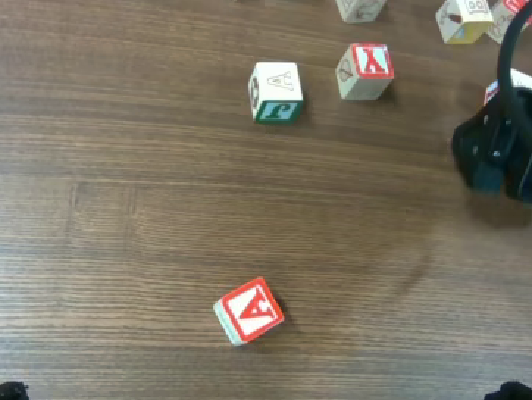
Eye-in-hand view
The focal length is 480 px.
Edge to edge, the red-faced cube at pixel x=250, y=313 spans 34mm.
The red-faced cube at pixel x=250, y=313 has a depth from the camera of 280mm.
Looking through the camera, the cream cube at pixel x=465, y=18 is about 388mm away.
